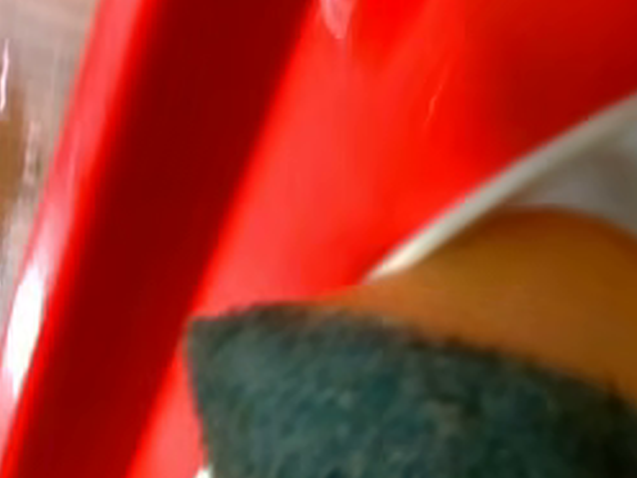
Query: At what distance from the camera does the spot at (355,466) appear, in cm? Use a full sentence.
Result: In camera coordinates, the spot at (355,466) has a depth of 6.3 cm.
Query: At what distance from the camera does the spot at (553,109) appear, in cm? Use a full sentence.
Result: In camera coordinates, the spot at (553,109) has a depth of 7.8 cm.
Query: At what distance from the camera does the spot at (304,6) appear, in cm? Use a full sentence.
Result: In camera coordinates, the spot at (304,6) has a depth of 7.7 cm.
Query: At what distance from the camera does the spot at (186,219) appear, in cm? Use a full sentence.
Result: In camera coordinates, the spot at (186,219) has a depth of 8.3 cm.
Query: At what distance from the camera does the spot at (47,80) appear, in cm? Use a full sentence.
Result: In camera coordinates, the spot at (47,80) has a depth of 8.5 cm.
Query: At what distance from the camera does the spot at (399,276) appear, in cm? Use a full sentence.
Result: In camera coordinates, the spot at (399,276) has a depth of 7.5 cm.
